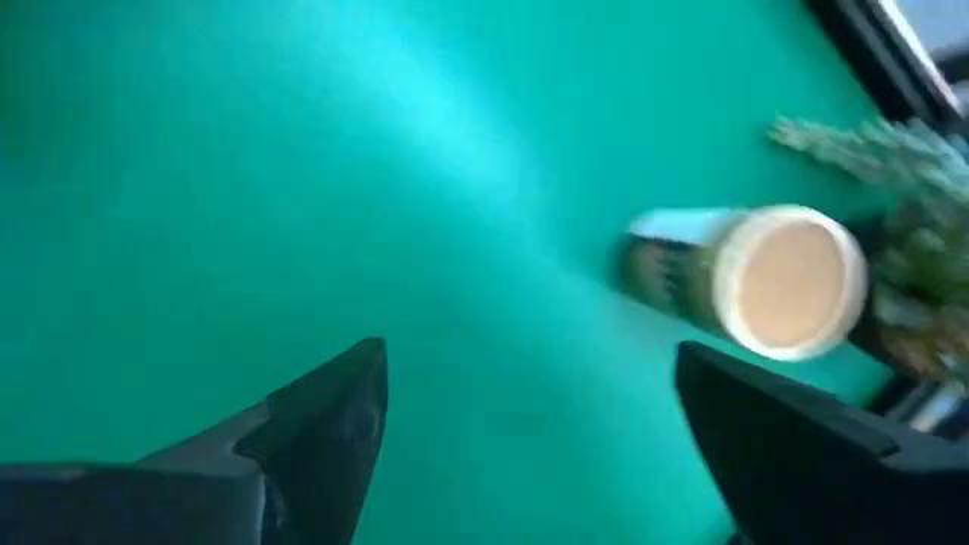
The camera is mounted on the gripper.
**Question:** Please estimate the fingertips' distance from the small green plant at (894, 168). (in millimeters) Roughly is fine. Spell it out.
**Answer:** Two hundred eighty-nine millimetres

